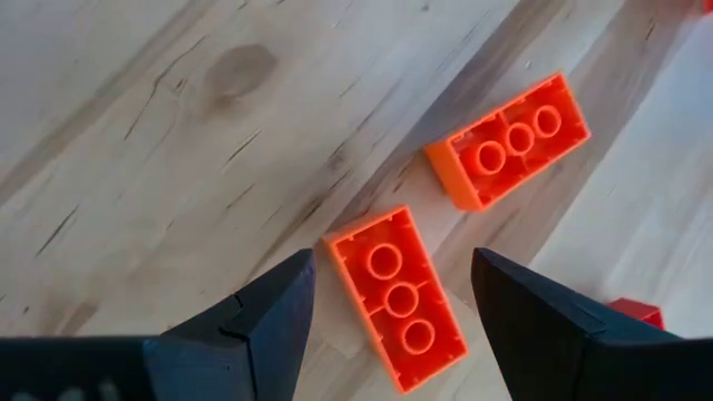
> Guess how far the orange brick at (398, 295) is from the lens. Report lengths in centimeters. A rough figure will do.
Estimated at 14 cm.
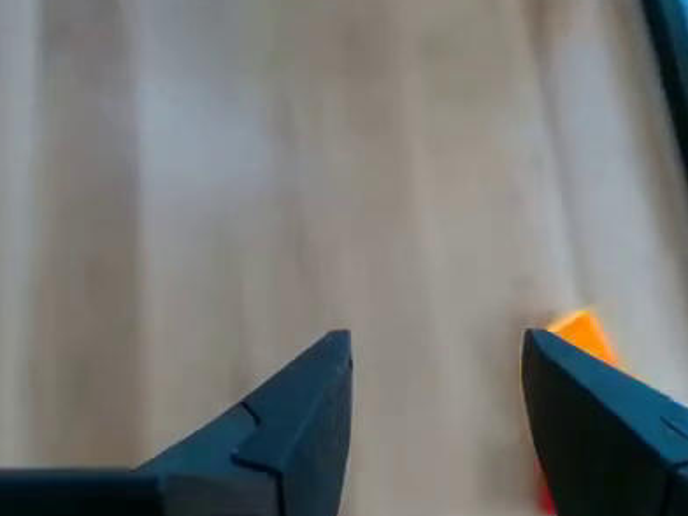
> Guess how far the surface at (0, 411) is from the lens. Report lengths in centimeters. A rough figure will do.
Estimated at 23 cm.
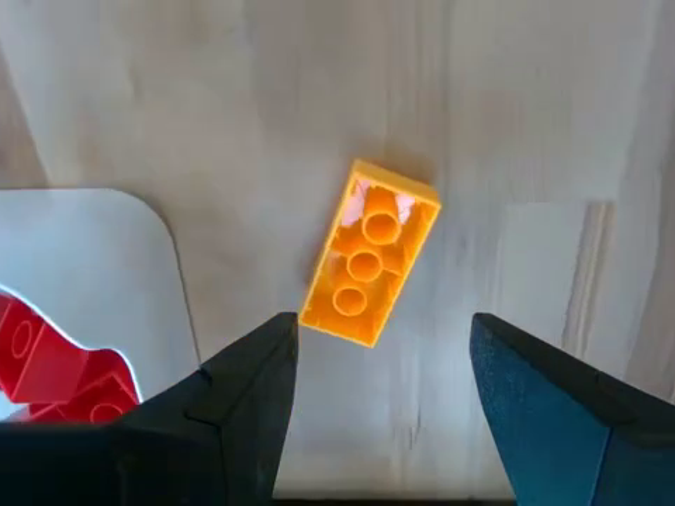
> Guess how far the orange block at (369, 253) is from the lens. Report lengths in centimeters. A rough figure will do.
Estimated at 17 cm.
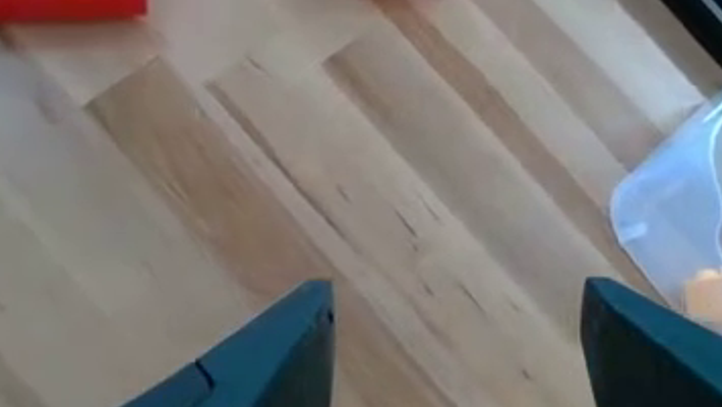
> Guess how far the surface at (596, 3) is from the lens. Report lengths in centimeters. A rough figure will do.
Estimated at 36 cm.
